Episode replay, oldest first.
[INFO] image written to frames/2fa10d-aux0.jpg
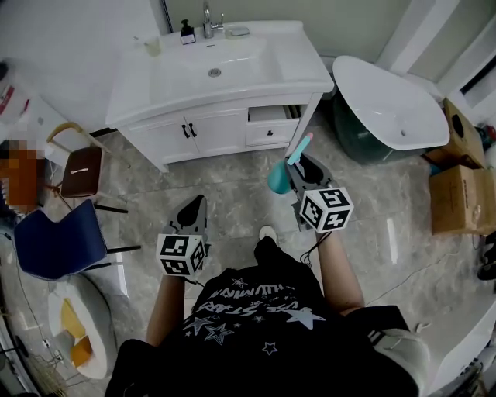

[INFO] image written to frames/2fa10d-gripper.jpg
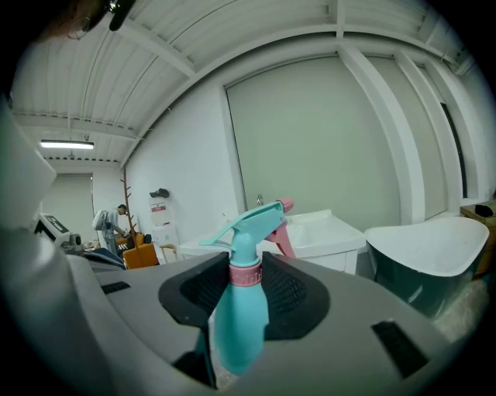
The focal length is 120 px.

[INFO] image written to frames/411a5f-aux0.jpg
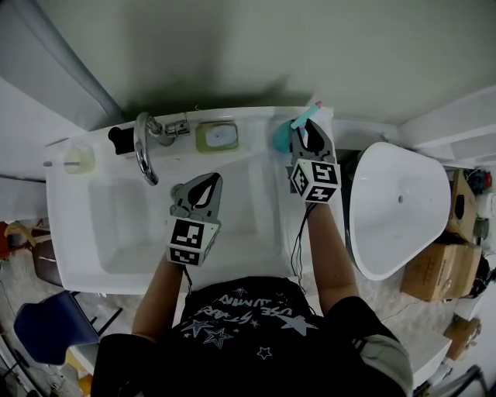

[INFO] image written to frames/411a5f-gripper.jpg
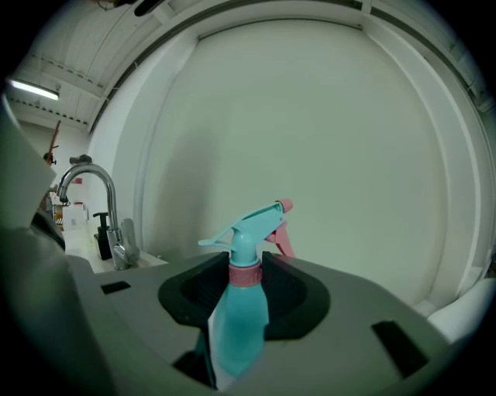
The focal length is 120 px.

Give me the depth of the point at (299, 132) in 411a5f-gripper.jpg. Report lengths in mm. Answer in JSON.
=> {"value_mm": 287}
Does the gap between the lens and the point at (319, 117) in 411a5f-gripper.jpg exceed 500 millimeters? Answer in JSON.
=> {"value": false}
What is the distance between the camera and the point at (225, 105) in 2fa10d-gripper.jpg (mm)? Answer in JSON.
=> {"value_mm": 1168}
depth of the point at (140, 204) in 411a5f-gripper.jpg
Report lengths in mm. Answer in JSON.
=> {"value_mm": 439}
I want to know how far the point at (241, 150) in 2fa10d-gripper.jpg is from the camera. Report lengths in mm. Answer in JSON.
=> {"value_mm": 1166}
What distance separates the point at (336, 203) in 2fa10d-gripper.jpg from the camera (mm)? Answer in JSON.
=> {"value_mm": 846}
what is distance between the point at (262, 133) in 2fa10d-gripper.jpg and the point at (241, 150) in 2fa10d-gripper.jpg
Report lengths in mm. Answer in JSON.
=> {"value_mm": 273}
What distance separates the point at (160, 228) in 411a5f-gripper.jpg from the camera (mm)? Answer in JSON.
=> {"value_mm": 393}
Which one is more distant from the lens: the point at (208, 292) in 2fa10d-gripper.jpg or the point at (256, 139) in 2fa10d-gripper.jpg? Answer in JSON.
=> {"value": "point at (256, 139) in 2fa10d-gripper.jpg"}
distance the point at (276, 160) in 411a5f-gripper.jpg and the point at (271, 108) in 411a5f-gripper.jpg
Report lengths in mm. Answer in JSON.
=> {"value_mm": 181}
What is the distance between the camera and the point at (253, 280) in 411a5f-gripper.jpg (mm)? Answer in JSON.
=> {"value_mm": 89}
